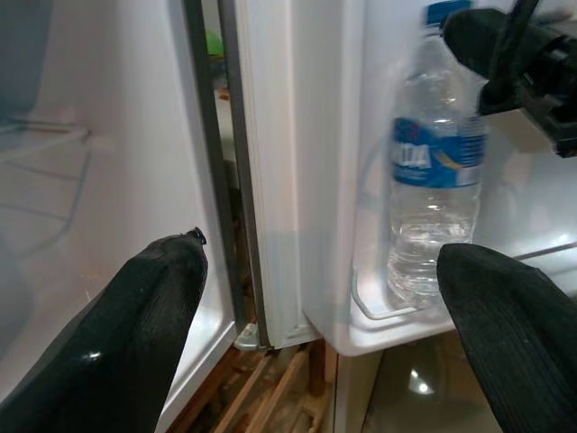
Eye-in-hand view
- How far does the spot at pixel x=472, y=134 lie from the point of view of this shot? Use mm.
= 234
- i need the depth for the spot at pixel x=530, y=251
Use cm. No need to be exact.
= 34
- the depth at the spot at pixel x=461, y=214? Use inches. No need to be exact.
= 10
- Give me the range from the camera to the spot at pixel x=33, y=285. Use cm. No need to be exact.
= 37
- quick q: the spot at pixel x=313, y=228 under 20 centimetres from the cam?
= No.
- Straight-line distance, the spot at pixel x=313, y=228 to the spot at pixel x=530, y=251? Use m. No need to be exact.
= 0.23
